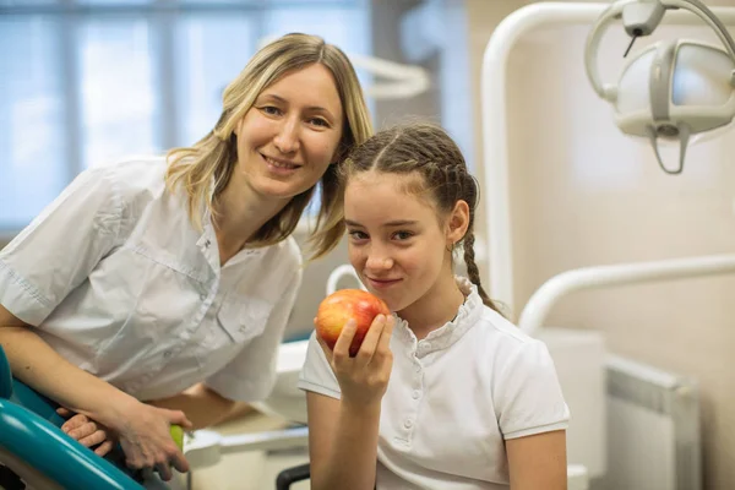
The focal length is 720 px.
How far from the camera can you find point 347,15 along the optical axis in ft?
11.0

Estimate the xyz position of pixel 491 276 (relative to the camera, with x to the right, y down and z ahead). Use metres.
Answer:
(0.23, 0.06, 1.36)

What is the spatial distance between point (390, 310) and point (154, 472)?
549mm

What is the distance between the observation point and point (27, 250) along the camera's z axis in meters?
1.13

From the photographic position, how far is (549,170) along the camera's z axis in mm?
2875

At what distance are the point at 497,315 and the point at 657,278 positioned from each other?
1.51 ft

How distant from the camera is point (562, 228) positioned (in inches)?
110

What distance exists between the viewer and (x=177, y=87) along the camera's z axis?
324 cm

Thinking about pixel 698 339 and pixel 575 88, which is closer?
pixel 698 339

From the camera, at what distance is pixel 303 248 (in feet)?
4.58

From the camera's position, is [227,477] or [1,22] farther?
[1,22]

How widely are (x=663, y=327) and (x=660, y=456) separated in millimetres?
380

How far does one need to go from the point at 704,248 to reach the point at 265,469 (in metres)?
1.46

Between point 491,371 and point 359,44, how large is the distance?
267 cm

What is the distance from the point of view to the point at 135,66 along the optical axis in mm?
3211

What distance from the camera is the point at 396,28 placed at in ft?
11.1

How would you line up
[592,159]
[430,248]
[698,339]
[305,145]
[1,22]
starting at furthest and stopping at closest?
[1,22] → [592,159] → [698,339] → [305,145] → [430,248]

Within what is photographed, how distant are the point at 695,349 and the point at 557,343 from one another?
381 mm

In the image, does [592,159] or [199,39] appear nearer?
[592,159]

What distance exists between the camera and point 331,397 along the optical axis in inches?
39.3

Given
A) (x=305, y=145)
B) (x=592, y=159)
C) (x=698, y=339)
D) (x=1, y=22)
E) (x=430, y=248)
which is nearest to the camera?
(x=430, y=248)

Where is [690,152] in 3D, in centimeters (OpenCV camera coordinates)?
(89, -25, 200)

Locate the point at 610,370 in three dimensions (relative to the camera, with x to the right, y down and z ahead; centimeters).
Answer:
(78, 40, 231)
